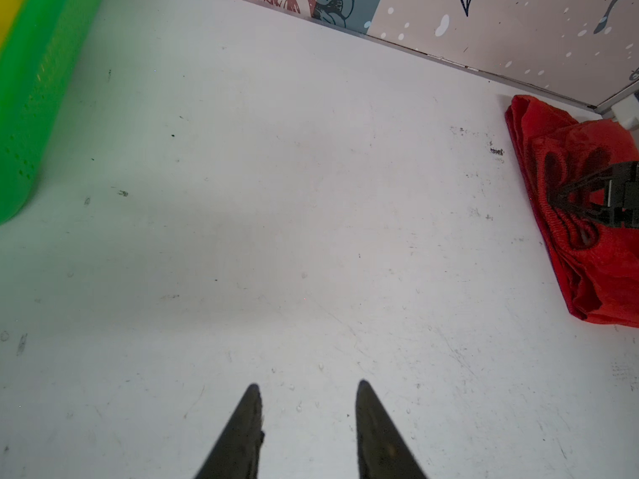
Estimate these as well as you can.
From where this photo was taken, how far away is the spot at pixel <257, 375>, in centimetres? 21.1 cm.
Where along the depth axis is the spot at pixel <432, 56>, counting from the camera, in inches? 18.7 in.
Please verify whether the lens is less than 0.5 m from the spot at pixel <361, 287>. Yes.
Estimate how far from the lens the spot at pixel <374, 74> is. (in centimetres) 37.6 cm.
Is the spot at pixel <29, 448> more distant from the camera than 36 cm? No.
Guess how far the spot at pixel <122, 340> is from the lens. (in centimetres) 18.8 cm.
